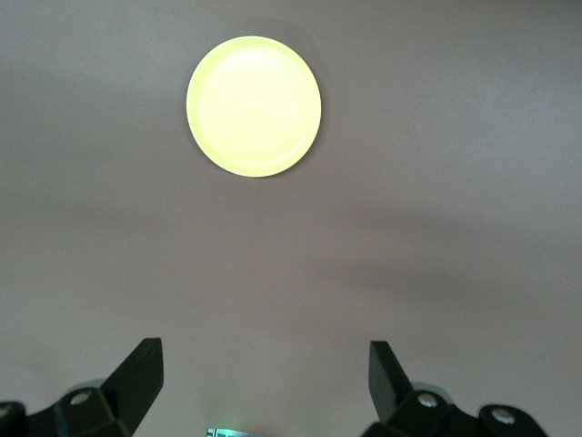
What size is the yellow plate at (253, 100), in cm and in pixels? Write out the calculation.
Real size ≈ 18.5 cm
Edge pixels: (253, 36), (253, 176)
Size in pixels = 176 − 36 = 140 px
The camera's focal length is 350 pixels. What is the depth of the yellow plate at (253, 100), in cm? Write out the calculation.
Distance from the camera = focal length × real size ÷ size in pixels = 350 × 18.5 ÷ 140 = 46.2 cm
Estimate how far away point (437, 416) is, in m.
0.099
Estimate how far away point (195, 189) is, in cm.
53.2
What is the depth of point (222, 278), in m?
0.569
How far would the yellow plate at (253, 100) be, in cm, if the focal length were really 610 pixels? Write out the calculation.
Distance from the camera = focal length × real size ÷ size in pixels = 610 × 18.5 ÷ 140 = 80.6 cm
